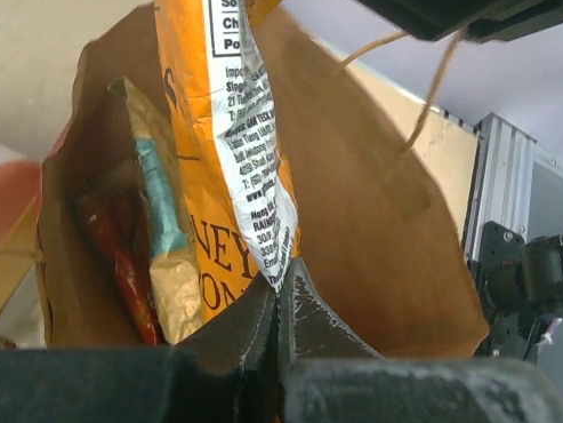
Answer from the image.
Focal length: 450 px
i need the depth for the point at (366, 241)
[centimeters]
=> 34 cm
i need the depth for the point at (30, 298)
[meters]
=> 0.38 m
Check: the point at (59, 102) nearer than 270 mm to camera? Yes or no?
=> no
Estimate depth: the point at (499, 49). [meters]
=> 0.60 m
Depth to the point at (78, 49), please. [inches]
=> 21 in
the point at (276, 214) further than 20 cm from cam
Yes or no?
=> no
